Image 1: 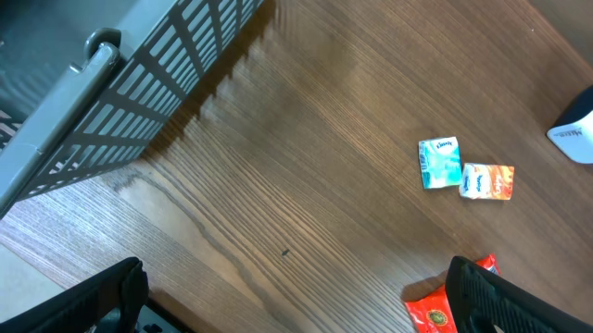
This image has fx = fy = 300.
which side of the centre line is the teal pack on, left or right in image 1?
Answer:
right
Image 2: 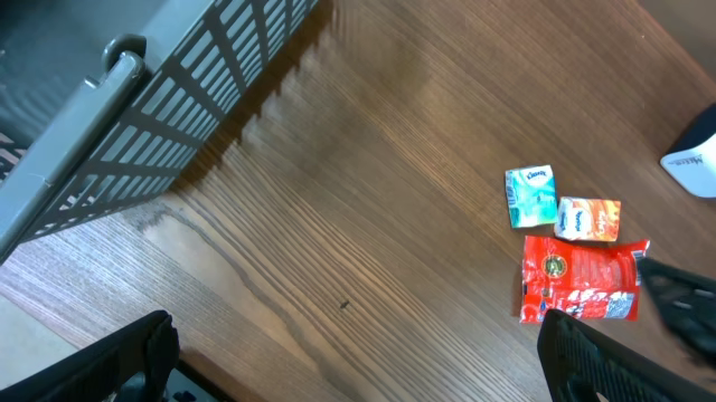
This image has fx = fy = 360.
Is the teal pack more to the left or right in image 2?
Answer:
right
